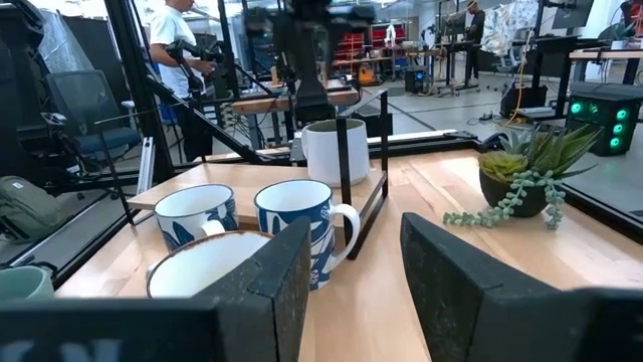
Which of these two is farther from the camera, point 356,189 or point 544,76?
point 544,76

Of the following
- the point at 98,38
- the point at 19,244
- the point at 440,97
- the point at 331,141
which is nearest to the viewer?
the point at 331,141

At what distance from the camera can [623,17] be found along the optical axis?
9.794 feet

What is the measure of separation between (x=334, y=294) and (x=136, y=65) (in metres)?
0.63

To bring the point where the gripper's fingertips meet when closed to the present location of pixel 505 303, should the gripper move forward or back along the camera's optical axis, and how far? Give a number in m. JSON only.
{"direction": "back", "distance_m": 0.055}

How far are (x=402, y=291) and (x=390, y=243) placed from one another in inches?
3.56

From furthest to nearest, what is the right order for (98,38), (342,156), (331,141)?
(98,38), (331,141), (342,156)

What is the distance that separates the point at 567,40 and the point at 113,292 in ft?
14.22

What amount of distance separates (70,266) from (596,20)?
4.39 m

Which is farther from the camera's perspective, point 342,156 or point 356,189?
point 356,189

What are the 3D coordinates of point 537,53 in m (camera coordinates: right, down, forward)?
(2.442, -1.425, 3.629)

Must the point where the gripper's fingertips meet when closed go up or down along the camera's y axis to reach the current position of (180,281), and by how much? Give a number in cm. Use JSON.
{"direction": "down", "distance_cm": 4.9}

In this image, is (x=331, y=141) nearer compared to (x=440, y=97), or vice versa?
(x=331, y=141)

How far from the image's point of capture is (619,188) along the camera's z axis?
7.981 feet

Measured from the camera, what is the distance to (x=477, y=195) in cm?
51.8

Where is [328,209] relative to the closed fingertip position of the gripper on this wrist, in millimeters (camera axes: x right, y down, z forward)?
(-3, 10, 210)

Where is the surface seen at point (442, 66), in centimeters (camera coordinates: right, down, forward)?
(186.3, -173.0, 494.4)

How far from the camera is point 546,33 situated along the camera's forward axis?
3398 mm

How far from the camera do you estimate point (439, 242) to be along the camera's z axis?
0.08 m

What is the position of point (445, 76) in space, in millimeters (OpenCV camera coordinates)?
(1926, -1591, 4989)

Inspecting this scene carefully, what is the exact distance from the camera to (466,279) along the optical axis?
65mm

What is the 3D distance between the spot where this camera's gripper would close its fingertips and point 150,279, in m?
0.16

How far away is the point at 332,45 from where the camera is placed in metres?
0.46

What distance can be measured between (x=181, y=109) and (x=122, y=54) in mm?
151

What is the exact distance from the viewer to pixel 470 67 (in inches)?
189.14

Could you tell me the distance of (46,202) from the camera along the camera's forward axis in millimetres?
2537

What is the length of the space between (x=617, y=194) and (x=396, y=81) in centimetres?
331.3
